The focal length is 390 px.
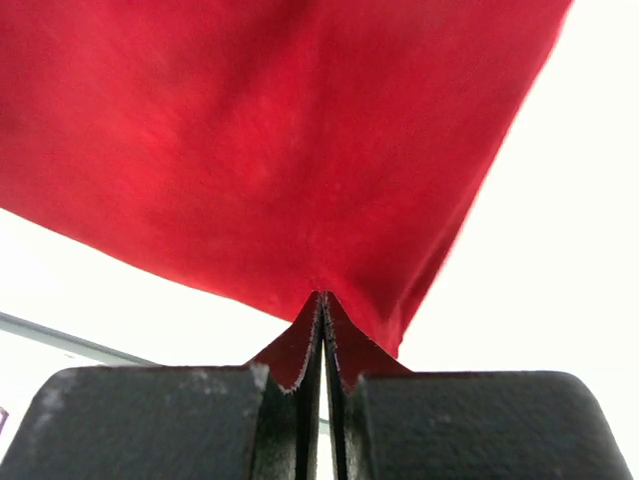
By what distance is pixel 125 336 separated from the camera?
9.81 inches

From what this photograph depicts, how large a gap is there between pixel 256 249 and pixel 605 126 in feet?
0.478

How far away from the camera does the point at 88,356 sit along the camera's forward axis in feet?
0.876

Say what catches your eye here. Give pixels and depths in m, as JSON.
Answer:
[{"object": "cloth", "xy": [270, 140], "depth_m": 0.158}]

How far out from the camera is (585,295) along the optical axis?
162 mm

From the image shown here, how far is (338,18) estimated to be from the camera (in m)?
0.125

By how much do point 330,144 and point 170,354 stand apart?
0.176 meters

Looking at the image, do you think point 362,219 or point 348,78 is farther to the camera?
point 362,219

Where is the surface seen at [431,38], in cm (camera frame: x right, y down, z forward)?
(3.3, -6.6, 12.3)

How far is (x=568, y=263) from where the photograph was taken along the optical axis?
0.157 metres

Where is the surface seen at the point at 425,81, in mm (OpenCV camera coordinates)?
(33, -55, 131)

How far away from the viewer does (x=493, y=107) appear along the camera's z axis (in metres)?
0.134

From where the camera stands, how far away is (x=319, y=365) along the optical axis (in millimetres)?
81

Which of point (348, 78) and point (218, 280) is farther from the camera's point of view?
point (218, 280)

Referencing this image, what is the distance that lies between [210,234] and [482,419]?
173 mm

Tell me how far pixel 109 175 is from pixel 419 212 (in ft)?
0.474

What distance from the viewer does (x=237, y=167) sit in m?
0.168
